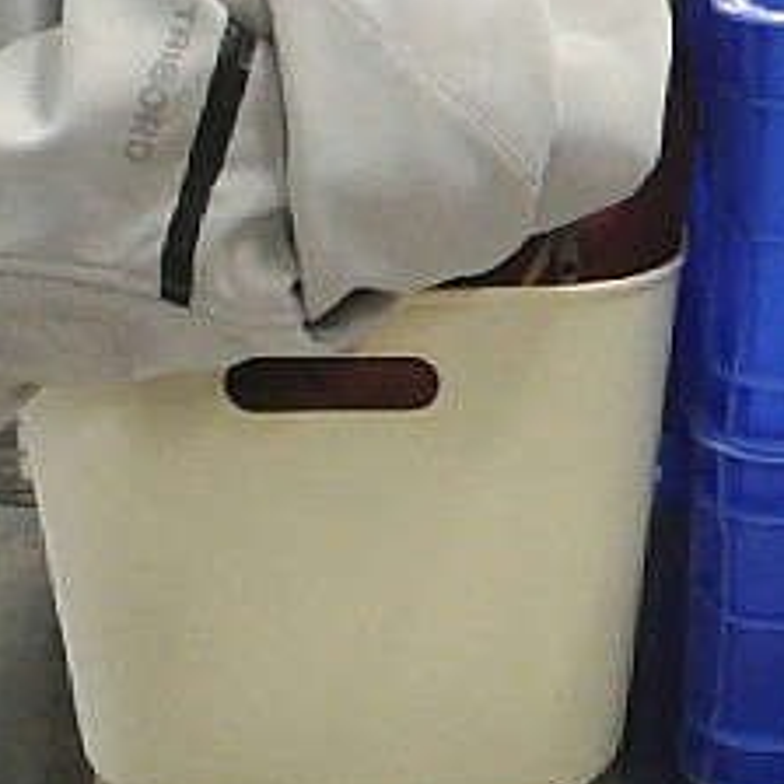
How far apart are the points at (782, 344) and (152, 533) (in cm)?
24.2
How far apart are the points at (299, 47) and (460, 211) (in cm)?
7.0
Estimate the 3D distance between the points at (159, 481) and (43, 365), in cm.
9.9
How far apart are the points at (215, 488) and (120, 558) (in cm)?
4.7
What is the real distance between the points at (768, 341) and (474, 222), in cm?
15.0
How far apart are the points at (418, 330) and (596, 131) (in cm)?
11.1
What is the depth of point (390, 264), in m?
0.521
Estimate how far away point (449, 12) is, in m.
0.503
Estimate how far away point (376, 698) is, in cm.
67.6
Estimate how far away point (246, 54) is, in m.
0.487
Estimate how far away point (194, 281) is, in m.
0.500
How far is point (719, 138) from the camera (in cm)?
62.3
